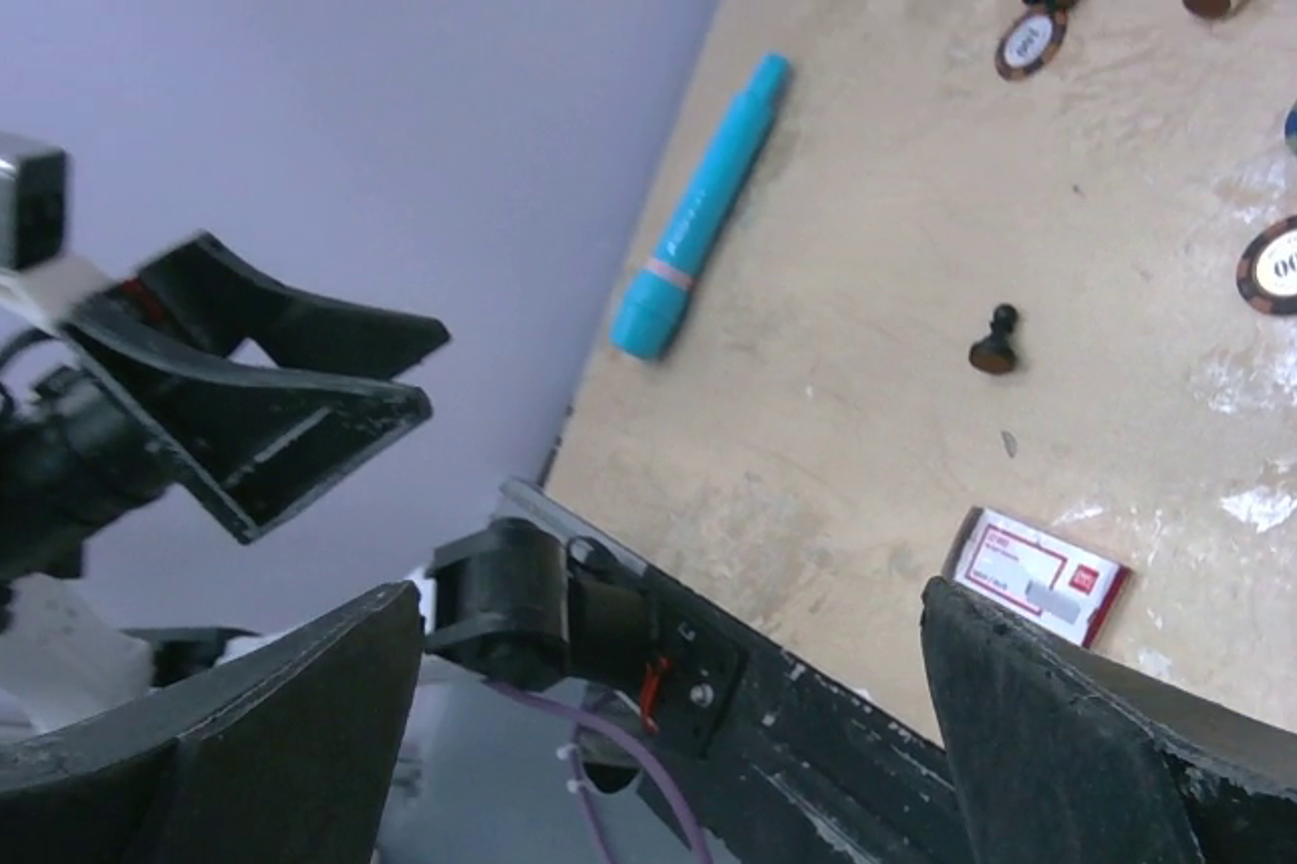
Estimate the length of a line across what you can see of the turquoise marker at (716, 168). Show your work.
Physical size: about 23.1 cm
Opposite edges: (632, 352), (770, 54)
Apparent size = sqrt((770 - 632)^2 + (352 - 54)^2) = 328 px
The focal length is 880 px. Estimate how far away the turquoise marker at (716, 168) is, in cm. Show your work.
Distance from the camera = focal length * physical size / apparent size = 880 * 23.1 / 328 = 62.0 cm
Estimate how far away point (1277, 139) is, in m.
0.342
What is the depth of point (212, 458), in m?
0.316
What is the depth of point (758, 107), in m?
0.614
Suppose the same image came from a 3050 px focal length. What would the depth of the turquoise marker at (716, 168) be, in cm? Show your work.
Distance from the camera = focal length * physical size / apparent size = 3050 * 23.1 / 328 = 214.8 cm
